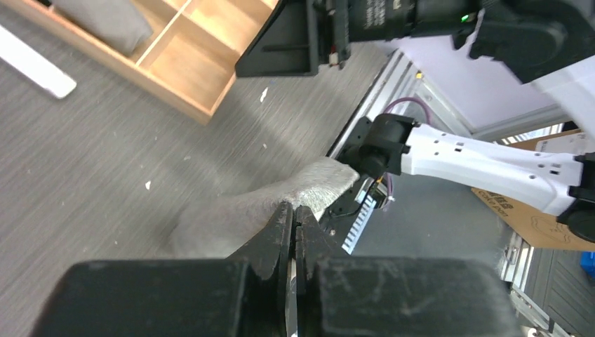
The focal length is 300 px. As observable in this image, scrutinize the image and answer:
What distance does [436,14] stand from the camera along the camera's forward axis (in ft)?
0.797

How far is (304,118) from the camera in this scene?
1.780 ft

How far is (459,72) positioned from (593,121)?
0.446m

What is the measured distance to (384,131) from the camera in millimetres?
439

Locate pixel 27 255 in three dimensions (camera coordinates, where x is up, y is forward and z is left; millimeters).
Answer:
(-99, 348, 313)

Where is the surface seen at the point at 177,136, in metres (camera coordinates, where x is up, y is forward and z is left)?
(0.050, 0.443, 0.176)

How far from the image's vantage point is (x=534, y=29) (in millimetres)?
207

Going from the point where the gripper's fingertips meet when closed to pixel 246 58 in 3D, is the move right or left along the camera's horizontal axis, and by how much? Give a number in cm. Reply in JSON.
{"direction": "left", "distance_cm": 4.2}

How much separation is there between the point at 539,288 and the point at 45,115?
1.083 metres

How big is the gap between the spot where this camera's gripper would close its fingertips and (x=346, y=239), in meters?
0.406

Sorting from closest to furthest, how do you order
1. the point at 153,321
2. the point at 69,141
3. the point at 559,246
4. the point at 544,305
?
1. the point at 153,321
2. the point at 69,141
3. the point at 559,246
4. the point at 544,305

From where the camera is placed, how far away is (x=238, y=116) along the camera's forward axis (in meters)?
0.490

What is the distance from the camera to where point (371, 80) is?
630 mm

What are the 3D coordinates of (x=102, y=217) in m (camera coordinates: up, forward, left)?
(-0.061, 0.386, 0.250)

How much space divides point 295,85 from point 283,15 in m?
0.307

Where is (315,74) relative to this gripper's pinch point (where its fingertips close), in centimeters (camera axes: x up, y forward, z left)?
(9.8, 10.1, -1.8)

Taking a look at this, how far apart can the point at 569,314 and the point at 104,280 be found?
44.96 inches

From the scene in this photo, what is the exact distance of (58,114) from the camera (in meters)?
0.385

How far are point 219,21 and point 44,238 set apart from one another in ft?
1.303

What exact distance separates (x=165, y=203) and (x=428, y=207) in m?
0.504

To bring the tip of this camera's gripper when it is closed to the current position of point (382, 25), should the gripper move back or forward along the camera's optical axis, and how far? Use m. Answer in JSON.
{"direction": "forward", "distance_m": 0.105}

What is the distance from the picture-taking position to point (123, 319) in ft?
0.098

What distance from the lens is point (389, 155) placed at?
0.431 metres

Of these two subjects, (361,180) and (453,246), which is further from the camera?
(453,246)

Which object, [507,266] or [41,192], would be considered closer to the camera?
[41,192]

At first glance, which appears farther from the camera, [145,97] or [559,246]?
[559,246]

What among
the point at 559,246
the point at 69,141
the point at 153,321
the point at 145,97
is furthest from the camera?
the point at 559,246
